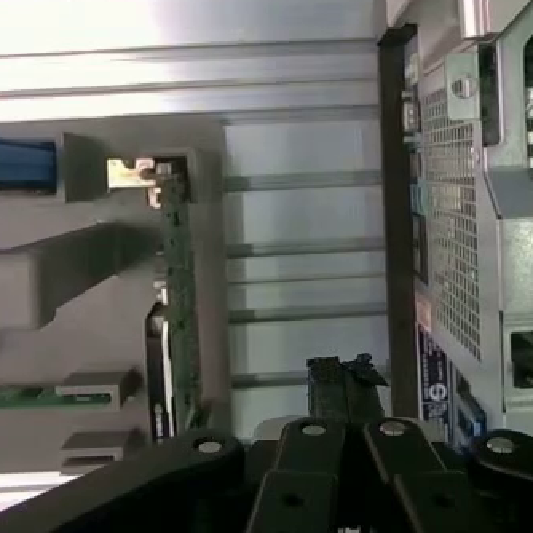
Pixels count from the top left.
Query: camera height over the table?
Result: 38 cm.
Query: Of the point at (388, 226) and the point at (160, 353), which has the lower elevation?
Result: The point at (388, 226).
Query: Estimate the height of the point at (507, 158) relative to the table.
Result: 15 cm.
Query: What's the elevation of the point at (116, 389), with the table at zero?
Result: 3 cm.
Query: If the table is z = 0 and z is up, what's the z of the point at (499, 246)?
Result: 17 cm.
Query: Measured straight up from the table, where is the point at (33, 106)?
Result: 0 cm.
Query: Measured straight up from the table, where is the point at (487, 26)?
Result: 16 cm.
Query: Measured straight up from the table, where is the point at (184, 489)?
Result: 29 cm.
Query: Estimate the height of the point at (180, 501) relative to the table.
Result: 29 cm.
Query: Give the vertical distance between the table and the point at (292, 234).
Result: 0 cm.
